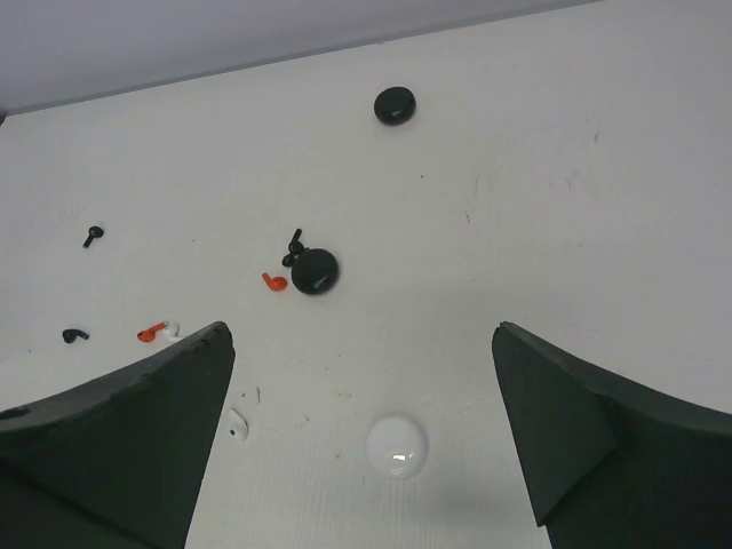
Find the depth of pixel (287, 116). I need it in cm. It's roughly 57.7 centimeters from the lens.
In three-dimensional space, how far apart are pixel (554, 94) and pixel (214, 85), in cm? Around 46.9 centimeters.
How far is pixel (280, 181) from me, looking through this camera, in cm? Pixel (280, 181) sits about 53.0 centimeters away.
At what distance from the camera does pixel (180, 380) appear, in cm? I'd say 10.7 centimeters.
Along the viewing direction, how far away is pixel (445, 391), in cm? Pixel (445, 391) sits about 37.4 centimeters away.
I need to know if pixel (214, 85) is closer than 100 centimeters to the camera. Yes.
